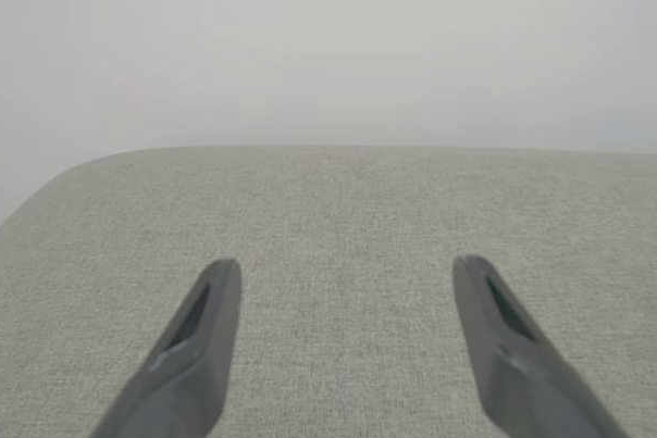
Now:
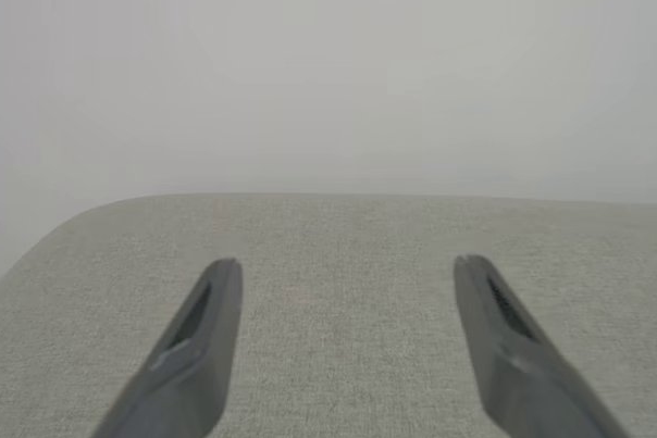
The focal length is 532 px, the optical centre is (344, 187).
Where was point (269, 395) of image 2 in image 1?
[272, 346]
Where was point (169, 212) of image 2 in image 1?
[164, 165]
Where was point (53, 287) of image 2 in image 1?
[46, 241]
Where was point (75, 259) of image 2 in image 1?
[68, 213]
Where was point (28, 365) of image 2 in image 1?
[22, 320]
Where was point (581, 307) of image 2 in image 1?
[592, 255]
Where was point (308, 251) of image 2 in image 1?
[309, 202]
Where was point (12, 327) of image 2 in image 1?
[5, 282]
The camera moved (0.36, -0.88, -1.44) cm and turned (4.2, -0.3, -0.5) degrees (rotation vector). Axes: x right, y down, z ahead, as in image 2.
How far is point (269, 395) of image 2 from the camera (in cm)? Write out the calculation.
Same point in image 1: (272, 346)
Lens distortion: small
With the camera's turn undone = (272, 346) rotated by (-4.2, 0.3, 0.5) degrees = (271, 389)
Shift in y = 389 - 395 = -6 px, too small to triangulate
Estimated depth ~ 27.2 cm
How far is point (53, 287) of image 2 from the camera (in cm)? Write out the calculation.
Same point in image 1: (46, 241)
Lens distortion: small
With the camera's turn undone = (46, 241) rotated by (-4.2, 0.3, 0.5) degrees = (46, 278)
Shift in y = 278 - 287 = -9 px, too small to triangulate
Estimated depth ~ 38.0 cm
